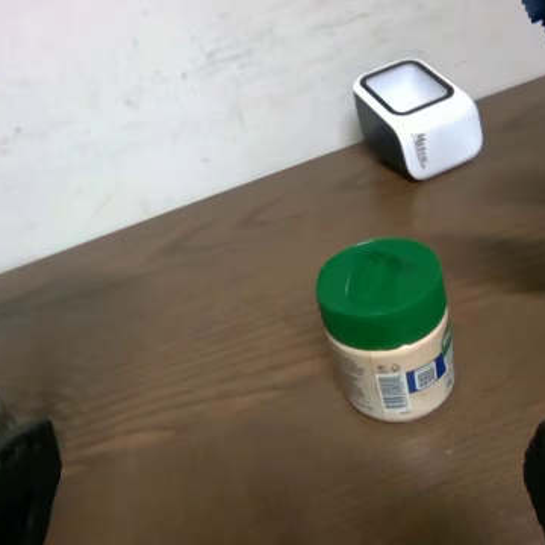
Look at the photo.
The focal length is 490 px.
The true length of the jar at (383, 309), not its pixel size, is 100 mm.
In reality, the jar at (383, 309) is 62 mm wide.
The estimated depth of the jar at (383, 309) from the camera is 236 mm.
